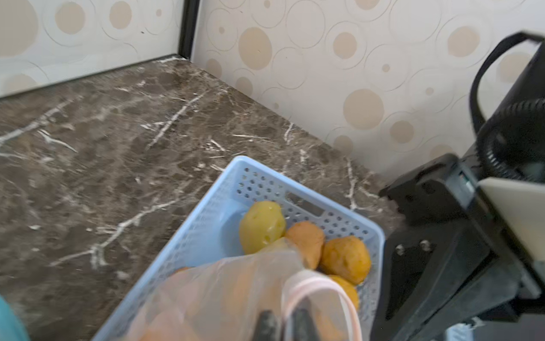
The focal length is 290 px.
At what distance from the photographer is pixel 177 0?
773mm

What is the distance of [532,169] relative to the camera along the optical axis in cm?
18.6

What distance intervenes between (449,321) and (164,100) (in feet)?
2.081

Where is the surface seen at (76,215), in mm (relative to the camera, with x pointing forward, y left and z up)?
(396, 258, -55)

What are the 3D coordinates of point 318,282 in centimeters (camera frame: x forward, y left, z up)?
(11.0, -1.8, -4.0)

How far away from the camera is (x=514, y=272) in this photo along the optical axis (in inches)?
6.11

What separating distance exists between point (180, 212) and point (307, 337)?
0.399m

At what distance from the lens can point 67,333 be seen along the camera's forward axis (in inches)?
12.05

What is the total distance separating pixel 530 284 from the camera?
16.6 centimetres

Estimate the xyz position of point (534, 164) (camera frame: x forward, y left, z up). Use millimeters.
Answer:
(184, -175, 4)

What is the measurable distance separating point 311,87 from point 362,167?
24.5 cm

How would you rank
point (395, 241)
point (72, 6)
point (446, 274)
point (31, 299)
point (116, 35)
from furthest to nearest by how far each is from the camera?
point (116, 35)
point (72, 6)
point (31, 299)
point (395, 241)
point (446, 274)

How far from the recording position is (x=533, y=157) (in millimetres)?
183

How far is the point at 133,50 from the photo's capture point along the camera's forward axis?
0.731m

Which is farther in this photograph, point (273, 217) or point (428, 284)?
point (273, 217)

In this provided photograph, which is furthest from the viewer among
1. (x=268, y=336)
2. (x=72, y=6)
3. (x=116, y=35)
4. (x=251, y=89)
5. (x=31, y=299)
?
(x=251, y=89)

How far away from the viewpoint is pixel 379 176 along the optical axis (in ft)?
2.335

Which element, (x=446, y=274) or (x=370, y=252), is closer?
(x=446, y=274)

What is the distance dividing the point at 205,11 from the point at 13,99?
50.3 cm

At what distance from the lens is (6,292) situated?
0.315m

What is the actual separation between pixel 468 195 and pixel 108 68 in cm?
77.3

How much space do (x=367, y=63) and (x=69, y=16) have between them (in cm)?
63.7
